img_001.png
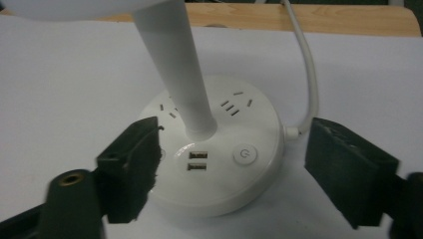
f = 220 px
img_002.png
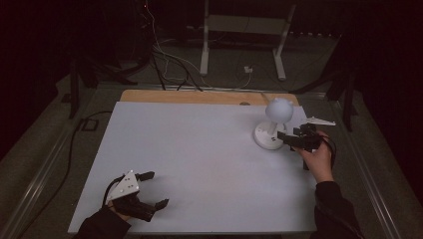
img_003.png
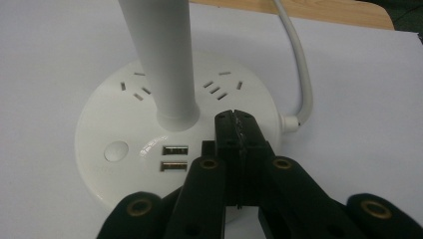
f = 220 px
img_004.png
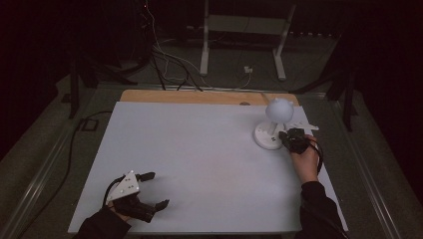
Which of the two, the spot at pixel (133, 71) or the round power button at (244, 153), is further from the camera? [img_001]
The spot at pixel (133, 71).
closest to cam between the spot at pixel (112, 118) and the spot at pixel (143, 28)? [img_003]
the spot at pixel (143, 28)
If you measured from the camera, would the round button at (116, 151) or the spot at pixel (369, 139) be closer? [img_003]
The round button at (116, 151) is closer.
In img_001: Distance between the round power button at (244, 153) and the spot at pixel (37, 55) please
Approximately 35.9 centimetres.
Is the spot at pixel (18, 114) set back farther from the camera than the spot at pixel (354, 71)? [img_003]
no
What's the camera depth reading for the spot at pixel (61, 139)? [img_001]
Somewhere near 22.2 centimetres.
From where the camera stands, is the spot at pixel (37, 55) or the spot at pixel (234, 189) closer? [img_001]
That's the spot at pixel (234, 189).
